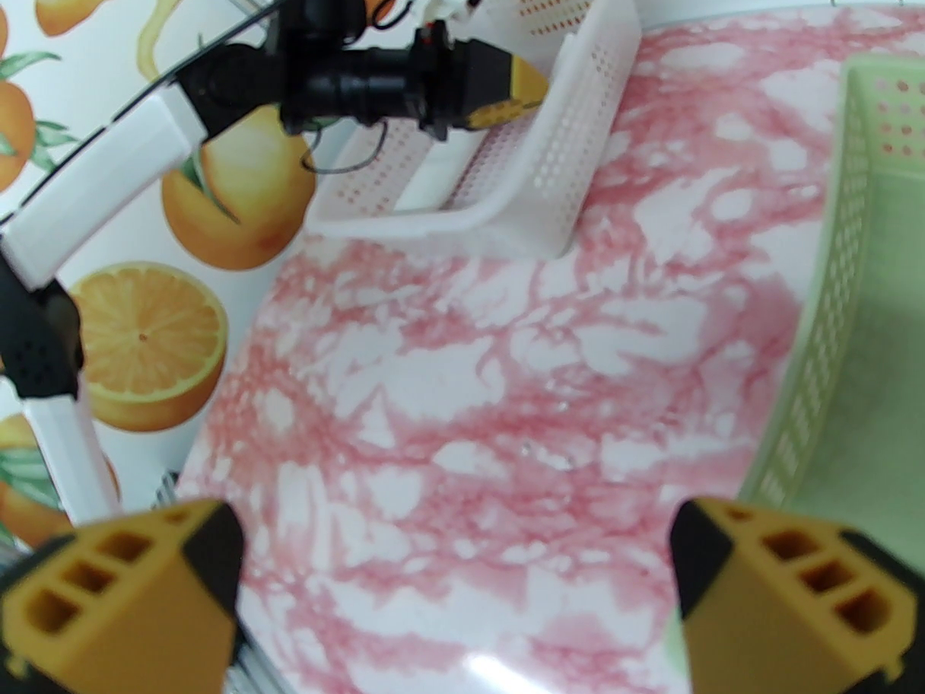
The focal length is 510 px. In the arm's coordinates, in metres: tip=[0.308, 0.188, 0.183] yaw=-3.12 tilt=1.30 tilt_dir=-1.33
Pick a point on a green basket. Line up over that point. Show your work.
Green basket: at (867, 445)
Going straight down, the gripper lands at: (691, 588)
Error right in the image ≈ 0.107 m
Error up in the image ≈ 0.035 m
Image right, in the arm's axes = (cos(yaw), sin(yaw)) = (cos(-3.12), sin(-3.12)) = (-1.000, -0.022)
Image up, in the arm's axes = (-sin(yaw), cos(yaw)) = (0.022, -1.000)
Move = error right × image right + error up × image up = 0.107 × (-1.000, -0.022) + 0.035 × (0.022, -1.000) = (-0.106, -0.037) m
Goal = tip + move = (0.308, 0.188) + (-0.106, -0.037) = (0.202, 0.151) m
Length of the move = √((-0.106)² + (-0.037)²) = 0.112 m
Lined up to begin with (within 0.02 m)? 0.112 ≥ 0.02, so no
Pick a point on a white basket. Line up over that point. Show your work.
White basket: at (515, 205)
Going straight down, the gripper lands at: (691, 588)
Error right in the image ≈ -0.024 m
Error up in the image ≈ 0.213 m
Image right, in the arm's axes = (cos(yaw), sin(yaw)) = (cos(-3.12), sin(-3.12)) = (-1.000, -0.022)
Image up, in the arm's axes = (-sin(yaw), cos(yaw)) = (0.022, -1.000)
Move = error right × image right + error up × image up = -0.024 × (-1.000, -0.022) + 0.213 × (0.022, -1.000) = (0.029, -0.212) m
Goal = tip + move = (0.308, 0.188) + (0.029, -0.212) = (0.337, -0.024) m
Length of the move = √(0.029² + (-0.212)²) = 0.214 m
Lined up to begin with (within 0.02 m)? 0.214 ≥ 0.02, so no
